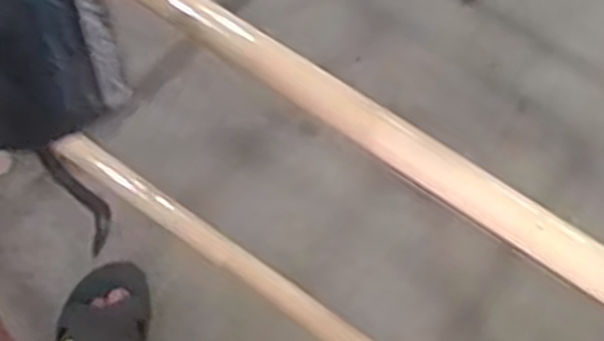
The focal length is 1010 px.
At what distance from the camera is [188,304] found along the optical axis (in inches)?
46.02

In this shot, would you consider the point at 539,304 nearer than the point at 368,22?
Yes

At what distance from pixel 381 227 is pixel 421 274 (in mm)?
77

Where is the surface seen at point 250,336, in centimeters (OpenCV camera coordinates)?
(-5.8, 19.0, 116.4)

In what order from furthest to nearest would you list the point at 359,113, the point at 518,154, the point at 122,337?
1. the point at 518,154
2. the point at 122,337
3. the point at 359,113

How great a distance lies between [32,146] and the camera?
0.57 metres

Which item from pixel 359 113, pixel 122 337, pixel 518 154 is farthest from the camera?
pixel 518 154

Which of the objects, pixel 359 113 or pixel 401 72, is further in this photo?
pixel 401 72

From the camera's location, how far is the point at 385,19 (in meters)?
1.38

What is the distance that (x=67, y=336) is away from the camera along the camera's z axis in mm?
1113

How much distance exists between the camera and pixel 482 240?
1183 mm

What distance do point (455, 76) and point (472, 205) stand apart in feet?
2.42

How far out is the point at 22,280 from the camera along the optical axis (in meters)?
1.19

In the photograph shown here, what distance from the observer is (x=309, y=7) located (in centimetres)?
137.6

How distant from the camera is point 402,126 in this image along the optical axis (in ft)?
2.02

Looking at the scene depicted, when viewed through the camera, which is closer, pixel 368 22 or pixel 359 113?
pixel 359 113

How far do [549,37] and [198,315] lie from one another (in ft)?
2.00

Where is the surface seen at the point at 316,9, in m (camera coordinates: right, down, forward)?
(0.020, -0.217, 1.373)

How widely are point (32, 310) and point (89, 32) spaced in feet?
2.23

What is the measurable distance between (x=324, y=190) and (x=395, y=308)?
0.17 metres

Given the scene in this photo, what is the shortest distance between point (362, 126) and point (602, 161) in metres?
0.76

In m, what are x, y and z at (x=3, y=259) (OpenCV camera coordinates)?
(-0.347, 0.103, 1.192)

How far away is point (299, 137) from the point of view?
1.28 m
